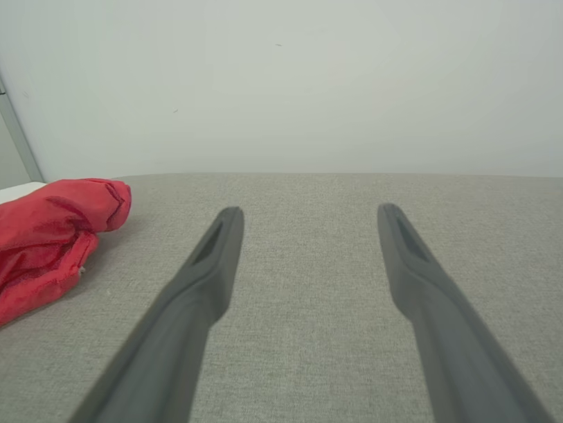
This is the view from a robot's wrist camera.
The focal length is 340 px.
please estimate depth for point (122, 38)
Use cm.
I'd estimate 61.3 centimeters.
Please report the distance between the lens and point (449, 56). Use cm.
The depth is 53.2 centimeters.
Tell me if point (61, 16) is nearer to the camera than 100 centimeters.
yes
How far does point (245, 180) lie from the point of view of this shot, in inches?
About 19.0 inches from the camera.
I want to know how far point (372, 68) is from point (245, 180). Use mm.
approx 304 millimeters
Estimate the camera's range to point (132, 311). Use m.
It's roughly 0.283 meters from the lens.
